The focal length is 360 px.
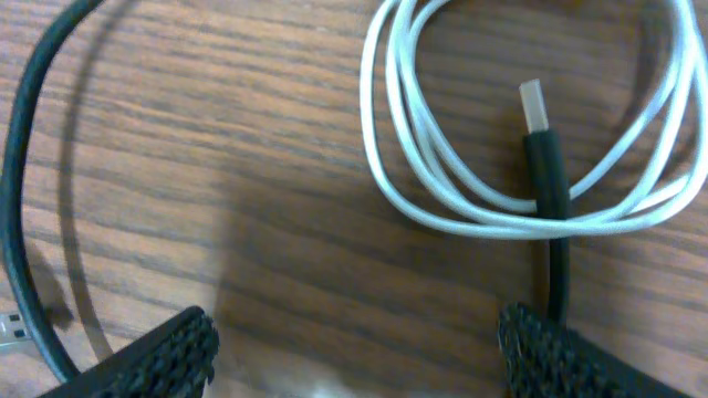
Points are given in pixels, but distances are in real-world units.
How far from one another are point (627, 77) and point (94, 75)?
0.159m

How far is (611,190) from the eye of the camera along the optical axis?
99 mm

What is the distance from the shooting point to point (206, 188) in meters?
0.105

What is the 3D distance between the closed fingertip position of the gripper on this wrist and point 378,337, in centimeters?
0.9

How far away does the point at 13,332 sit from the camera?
10.4cm

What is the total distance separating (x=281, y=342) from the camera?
10.1cm

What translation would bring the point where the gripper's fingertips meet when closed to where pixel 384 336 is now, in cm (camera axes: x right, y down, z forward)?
(0.8, 0.4, 0.4)

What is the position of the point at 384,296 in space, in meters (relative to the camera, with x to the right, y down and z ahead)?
(0.008, 0.027, 0.100)

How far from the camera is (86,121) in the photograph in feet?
0.359

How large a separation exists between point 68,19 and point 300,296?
0.112 meters

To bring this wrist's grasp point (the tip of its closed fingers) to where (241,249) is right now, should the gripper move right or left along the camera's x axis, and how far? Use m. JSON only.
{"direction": "left", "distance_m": 0.032}

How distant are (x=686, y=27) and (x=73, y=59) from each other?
181mm

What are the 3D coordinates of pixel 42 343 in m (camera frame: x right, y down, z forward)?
(-0.086, 0.040, 0.098)

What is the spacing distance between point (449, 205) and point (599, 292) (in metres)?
0.047

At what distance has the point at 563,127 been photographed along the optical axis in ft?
0.330

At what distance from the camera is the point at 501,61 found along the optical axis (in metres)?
0.103

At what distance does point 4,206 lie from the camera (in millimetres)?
103

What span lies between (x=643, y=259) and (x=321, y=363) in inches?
3.65

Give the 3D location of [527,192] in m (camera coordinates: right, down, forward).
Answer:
(0.047, -0.002, 0.100)

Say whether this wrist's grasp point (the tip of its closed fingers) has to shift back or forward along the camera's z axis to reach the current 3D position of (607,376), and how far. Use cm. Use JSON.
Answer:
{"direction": "back", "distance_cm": 3.7}

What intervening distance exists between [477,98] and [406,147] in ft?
0.082

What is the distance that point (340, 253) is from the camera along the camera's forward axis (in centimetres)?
10.2
